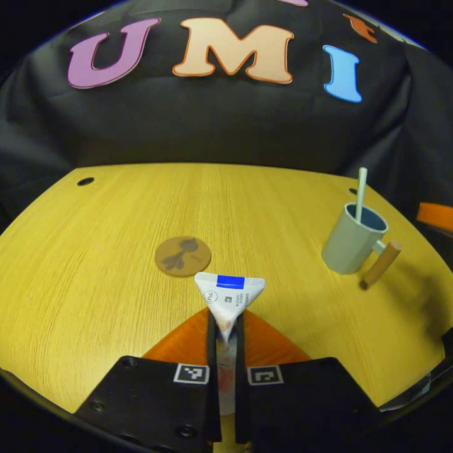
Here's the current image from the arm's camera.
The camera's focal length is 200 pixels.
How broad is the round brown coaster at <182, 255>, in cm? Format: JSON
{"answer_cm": 8.2}
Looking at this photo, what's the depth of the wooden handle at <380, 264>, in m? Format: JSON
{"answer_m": 0.207}
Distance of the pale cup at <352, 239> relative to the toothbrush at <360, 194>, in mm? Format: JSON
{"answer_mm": 81}
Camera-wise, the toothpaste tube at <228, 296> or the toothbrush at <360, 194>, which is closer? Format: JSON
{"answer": "toothpaste tube"}
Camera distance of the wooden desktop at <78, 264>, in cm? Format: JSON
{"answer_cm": 24.3}
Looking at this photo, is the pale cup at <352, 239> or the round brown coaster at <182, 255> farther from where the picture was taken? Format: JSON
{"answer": "round brown coaster"}
